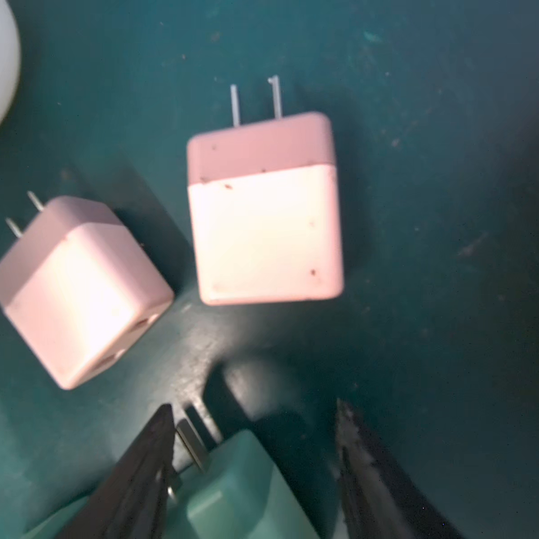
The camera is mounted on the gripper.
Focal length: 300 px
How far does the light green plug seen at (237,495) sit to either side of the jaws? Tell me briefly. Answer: Approximately 0.7 centimetres to the left.
